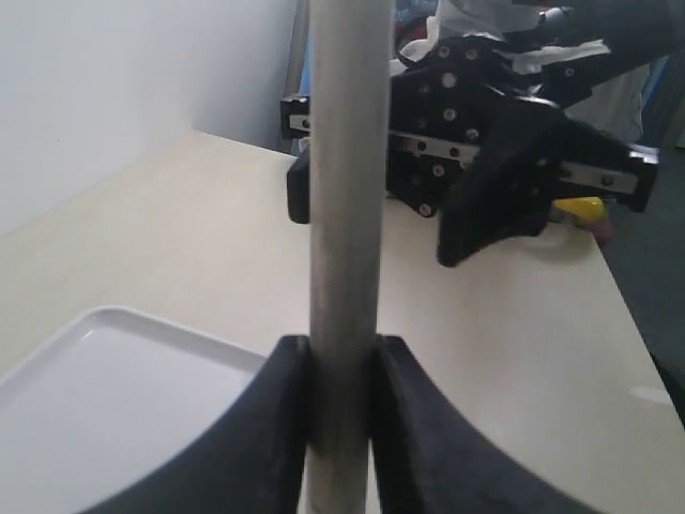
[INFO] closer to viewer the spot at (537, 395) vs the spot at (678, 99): spot at (537, 395)
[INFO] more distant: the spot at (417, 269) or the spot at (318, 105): spot at (417, 269)
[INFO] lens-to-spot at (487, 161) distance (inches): 7.7
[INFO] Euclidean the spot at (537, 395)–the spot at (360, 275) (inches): 17.8
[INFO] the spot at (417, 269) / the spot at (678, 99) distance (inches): 101.9
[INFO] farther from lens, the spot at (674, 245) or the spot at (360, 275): spot at (674, 245)
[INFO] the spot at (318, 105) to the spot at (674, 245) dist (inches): 128.8
